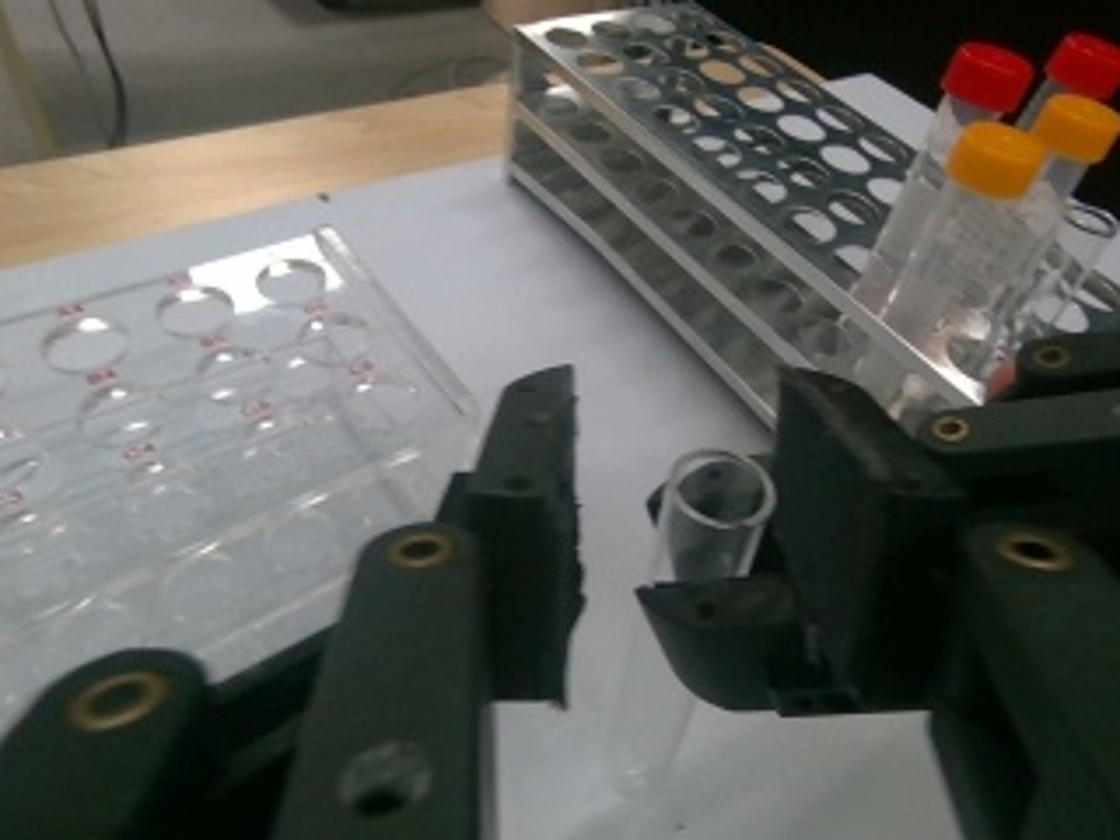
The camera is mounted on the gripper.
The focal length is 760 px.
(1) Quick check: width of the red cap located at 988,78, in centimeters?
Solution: I'd put it at 2.1 cm.
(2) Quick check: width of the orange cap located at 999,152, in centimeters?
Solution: I'd put it at 1.9 cm.
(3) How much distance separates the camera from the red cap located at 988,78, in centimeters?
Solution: It's 20.5 cm away.
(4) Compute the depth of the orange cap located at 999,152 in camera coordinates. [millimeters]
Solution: I'd estimate 185 mm.
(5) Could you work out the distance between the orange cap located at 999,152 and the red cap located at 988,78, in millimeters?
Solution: Estimated: 34 mm.
